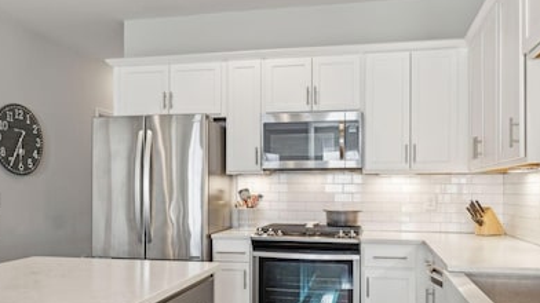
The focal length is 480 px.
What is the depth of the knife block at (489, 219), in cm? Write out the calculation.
Edge pixels: (474, 231), (505, 231)
Actual span ≈ 22.4 cm
Span in the image = 505 - 474 = 31 px
Depth = focal length * actual span / span in the image = 480 * 22.4 / 31 = 346.8 cm
